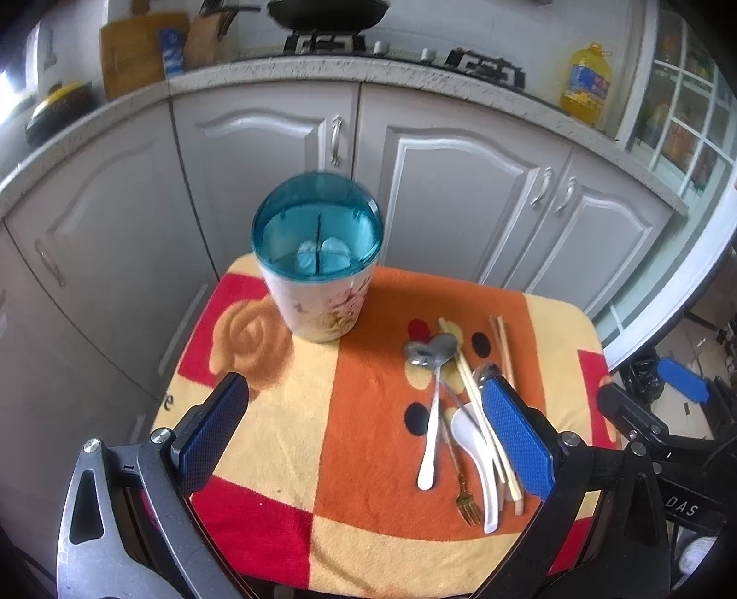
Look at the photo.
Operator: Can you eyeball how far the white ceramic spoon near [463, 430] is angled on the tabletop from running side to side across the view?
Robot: 76°
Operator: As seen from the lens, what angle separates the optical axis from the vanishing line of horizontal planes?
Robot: 50°
